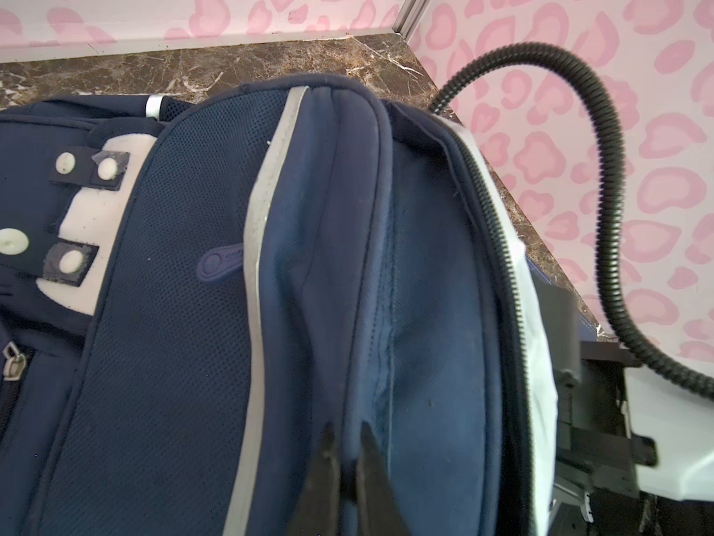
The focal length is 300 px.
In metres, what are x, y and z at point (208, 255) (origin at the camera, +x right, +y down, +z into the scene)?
(-0.073, -0.006, 0.143)

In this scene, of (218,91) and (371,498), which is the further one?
(218,91)

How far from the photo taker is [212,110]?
161mm

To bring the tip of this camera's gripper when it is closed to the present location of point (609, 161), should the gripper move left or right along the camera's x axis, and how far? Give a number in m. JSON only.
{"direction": "right", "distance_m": 0.087}

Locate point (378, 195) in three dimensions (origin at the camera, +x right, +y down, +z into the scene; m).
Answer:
(0.007, -0.022, 0.100)

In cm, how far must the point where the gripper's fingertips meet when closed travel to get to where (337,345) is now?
2.8

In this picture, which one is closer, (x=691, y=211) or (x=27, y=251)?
(x=27, y=251)

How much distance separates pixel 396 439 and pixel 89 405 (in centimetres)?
14.5

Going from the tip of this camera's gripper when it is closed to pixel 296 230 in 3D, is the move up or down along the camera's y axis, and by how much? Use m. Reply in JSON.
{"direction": "up", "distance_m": 0.065}

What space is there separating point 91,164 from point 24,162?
40mm

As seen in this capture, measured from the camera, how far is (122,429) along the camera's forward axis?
0.420ft

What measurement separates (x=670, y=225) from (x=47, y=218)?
753mm

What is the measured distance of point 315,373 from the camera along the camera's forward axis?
10.4 centimetres

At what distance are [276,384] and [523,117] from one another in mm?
652

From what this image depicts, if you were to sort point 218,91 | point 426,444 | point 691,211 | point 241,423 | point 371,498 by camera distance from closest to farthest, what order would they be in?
point 371,498, point 426,444, point 241,423, point 218,91, point 691,211

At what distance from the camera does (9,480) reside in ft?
0.45

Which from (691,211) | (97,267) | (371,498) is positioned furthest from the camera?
(691,211)

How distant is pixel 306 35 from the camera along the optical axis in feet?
1.61

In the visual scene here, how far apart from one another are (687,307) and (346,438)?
702 millimetres

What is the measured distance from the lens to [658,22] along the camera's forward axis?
16.53 inches

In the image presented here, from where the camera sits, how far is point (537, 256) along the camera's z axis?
549 millimetres

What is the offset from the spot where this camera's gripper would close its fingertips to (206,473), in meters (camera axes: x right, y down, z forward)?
(-0.055, 0.025, 0.021)

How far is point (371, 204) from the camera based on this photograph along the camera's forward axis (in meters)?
0.10

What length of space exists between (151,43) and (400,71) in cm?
40.3

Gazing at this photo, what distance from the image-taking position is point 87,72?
12.54 inches

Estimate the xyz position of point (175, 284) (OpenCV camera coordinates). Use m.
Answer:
(-0.088, 0.007, 0.142)

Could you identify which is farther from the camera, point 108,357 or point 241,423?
point 108,357
